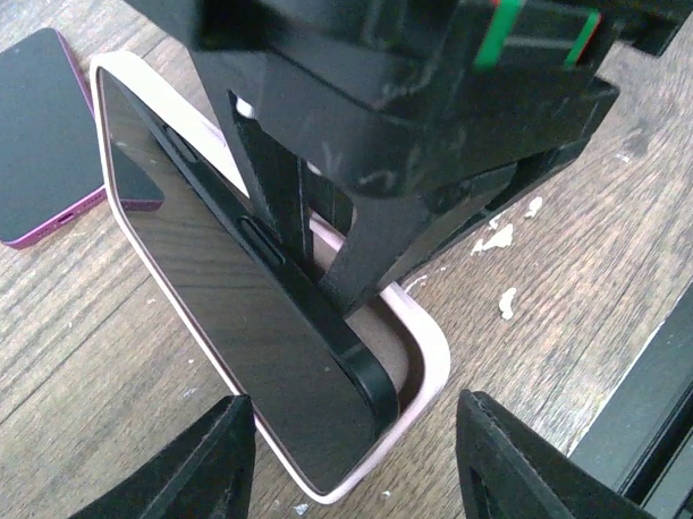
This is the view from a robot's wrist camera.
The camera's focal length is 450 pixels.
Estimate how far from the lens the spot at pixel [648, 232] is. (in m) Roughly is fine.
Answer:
0.17 meters.
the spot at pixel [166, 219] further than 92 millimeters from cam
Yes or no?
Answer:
Yes.
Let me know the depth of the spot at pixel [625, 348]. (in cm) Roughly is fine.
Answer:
15 centimeters.
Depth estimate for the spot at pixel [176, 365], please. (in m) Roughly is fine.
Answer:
0.19 meters.
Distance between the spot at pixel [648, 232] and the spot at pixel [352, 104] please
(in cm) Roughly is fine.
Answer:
17 centimeters.
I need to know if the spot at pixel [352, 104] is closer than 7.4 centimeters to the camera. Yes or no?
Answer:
Yes.
